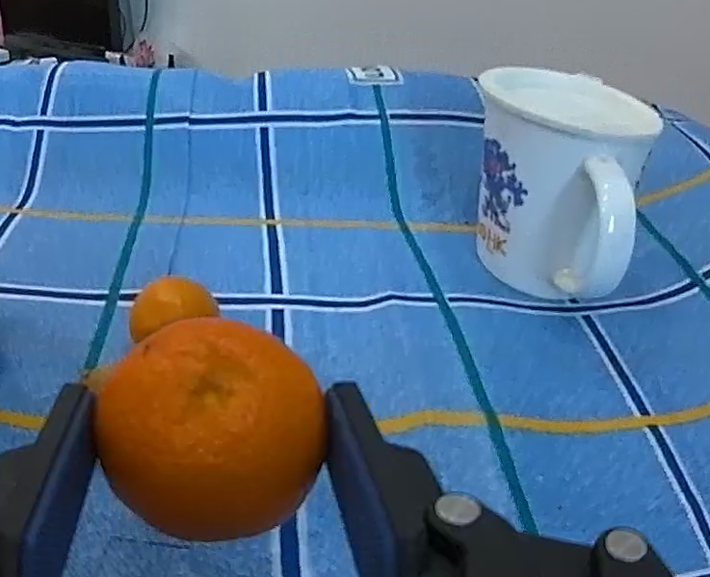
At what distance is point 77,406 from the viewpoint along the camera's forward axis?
0.101 meters

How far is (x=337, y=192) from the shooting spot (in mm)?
360

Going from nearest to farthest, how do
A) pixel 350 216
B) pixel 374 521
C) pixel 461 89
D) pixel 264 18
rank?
pixel 374 521 → pixel 350 216 → pixel 461 89 → pixel 264 18

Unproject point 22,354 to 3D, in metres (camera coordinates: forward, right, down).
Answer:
(0.219, -0.137, 0.030)

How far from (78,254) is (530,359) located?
0.746 feet

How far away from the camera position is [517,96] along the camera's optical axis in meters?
0.268

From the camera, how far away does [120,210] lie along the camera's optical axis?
32.8 centimetres

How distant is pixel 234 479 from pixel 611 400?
0.631 feet

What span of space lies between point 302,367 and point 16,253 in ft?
0.765

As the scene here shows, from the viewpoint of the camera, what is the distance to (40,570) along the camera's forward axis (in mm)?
68

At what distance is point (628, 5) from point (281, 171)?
0.990 meters

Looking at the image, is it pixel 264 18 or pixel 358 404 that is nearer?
pixel 358 404

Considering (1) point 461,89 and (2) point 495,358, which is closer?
(2) point 495,358

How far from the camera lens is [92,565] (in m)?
0.150

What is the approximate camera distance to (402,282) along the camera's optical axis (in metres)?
0.292

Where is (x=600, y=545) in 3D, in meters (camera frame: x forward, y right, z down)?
(0.077, 0.038, 0.037)

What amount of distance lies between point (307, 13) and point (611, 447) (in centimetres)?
139.9

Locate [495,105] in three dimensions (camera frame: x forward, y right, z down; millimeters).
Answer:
(268, 70, -84)

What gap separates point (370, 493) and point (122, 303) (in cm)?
20.1

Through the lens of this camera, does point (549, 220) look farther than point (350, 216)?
No

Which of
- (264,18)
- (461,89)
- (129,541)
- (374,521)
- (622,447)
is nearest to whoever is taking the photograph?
(374,521)

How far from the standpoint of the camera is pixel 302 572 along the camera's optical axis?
160mm

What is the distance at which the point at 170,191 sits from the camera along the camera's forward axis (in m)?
0.347
